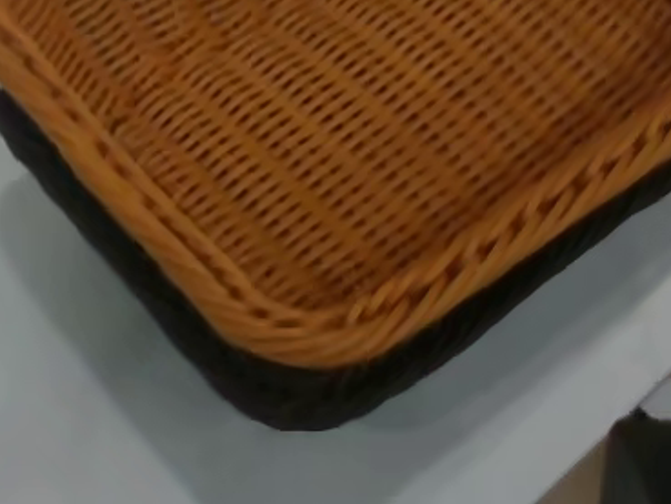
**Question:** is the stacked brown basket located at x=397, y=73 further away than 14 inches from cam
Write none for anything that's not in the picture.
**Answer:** Yes.

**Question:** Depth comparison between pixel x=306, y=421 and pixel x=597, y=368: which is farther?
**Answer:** Pixel x=597, y=368.

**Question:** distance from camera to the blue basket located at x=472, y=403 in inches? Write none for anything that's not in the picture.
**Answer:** none

